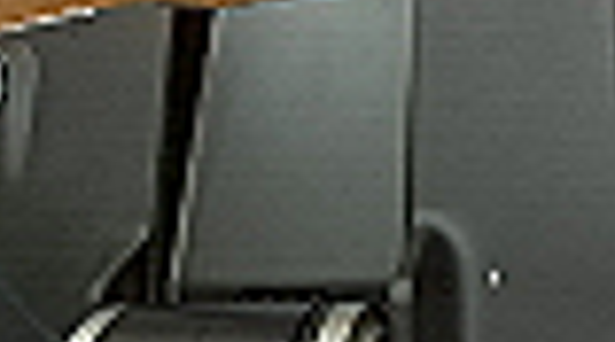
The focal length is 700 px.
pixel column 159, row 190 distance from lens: 51.6 centimeters
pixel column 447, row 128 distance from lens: 43.7 centimeters
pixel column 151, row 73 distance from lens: 54.0 centimeters
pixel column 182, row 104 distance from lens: 54.2 centimeters
